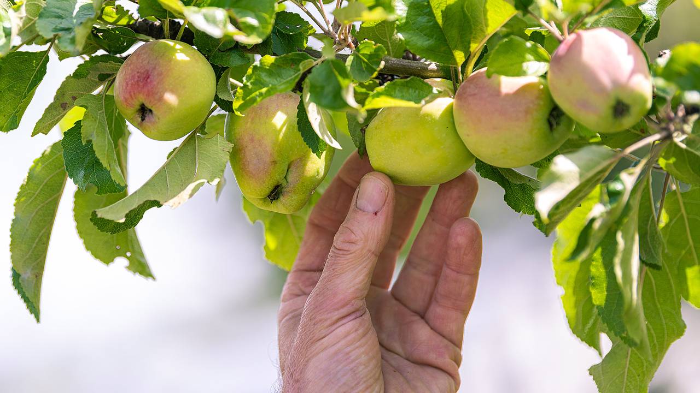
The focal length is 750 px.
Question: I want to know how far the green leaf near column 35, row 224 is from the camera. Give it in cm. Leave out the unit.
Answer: 38.5

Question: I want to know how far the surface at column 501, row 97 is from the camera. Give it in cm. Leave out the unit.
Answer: 29.5

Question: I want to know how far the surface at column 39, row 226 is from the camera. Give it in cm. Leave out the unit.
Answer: 38.5

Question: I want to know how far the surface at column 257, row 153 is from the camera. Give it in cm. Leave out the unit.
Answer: 35.1

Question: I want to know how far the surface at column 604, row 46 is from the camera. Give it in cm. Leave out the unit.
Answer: 27.0

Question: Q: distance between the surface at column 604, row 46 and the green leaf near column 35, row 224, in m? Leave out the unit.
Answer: 0.286

